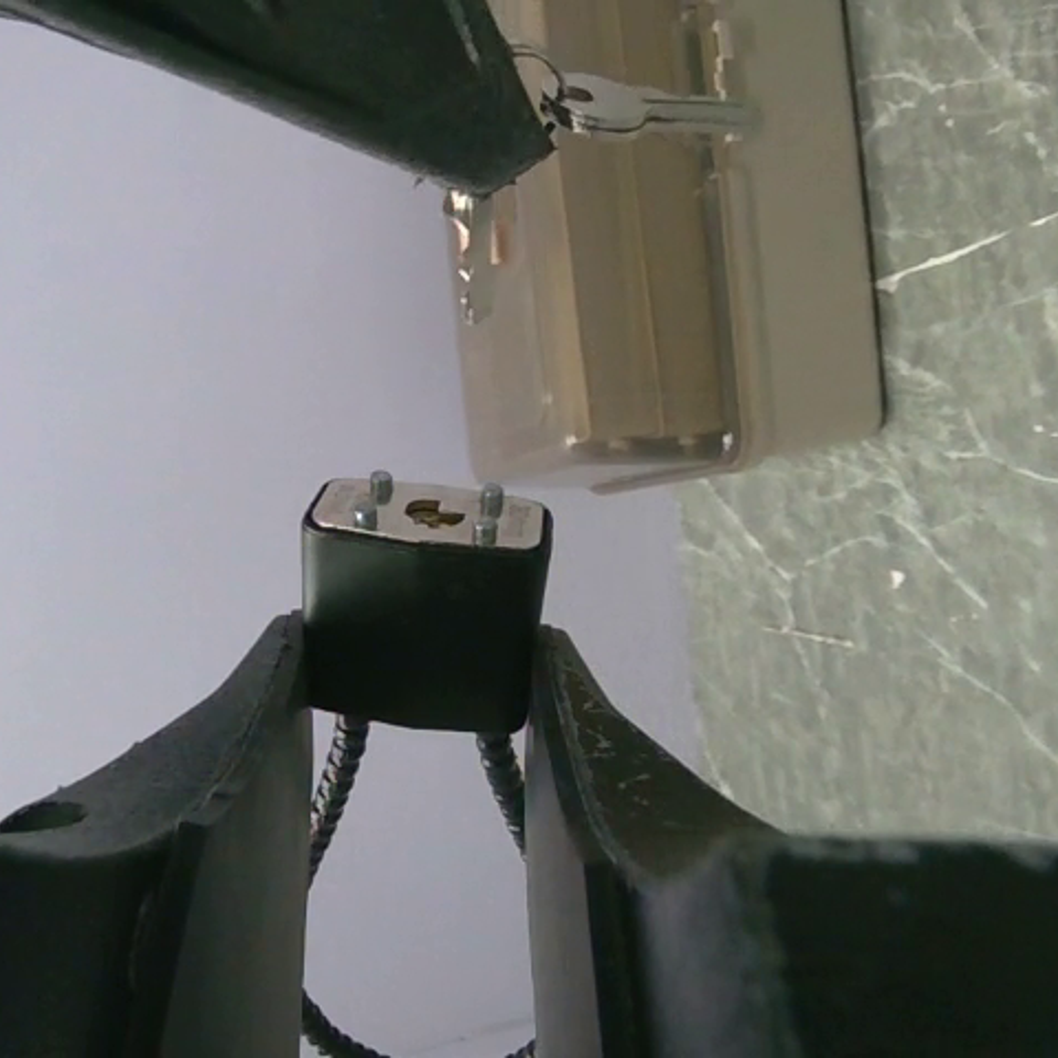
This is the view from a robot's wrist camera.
When the small black padlock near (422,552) is moved to the thin metal key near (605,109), does it go right or left in the photo?
1: right 2: left

1

Which direction in the image, down or up, should the small black padlock be moved toward the thin metal key?
1: up 2: down

1

Given a 1cm finger opening, is the small black padlock narrow enough?
1: Yes 2: No

2

